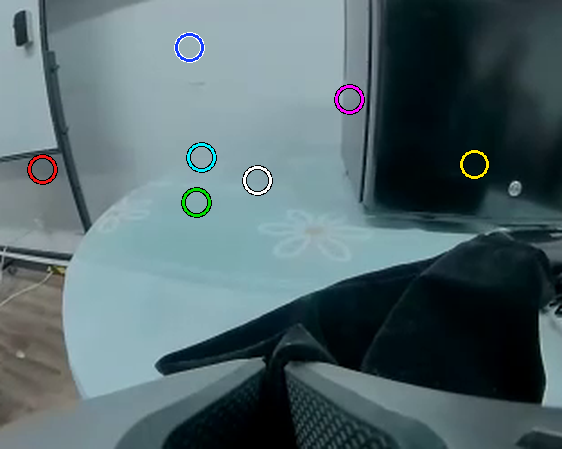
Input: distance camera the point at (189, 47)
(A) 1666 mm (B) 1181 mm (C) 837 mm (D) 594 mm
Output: (C) 837 mm
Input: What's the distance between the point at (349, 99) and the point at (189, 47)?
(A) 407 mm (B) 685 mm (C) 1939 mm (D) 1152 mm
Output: (B) 685 mm
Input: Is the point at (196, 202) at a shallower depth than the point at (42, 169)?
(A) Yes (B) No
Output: (A) Yes
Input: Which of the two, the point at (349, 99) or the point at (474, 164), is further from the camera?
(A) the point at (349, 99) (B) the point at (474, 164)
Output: (A) the point at (349, 99)
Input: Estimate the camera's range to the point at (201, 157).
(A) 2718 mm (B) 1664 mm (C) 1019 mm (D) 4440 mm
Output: (C) 1019 mm
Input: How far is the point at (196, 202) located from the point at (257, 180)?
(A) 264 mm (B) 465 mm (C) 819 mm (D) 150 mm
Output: (D) 150 mm
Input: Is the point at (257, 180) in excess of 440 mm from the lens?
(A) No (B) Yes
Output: (B) Yes
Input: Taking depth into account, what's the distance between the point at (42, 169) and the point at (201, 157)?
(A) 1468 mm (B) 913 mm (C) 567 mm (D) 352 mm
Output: (B) 913 mm
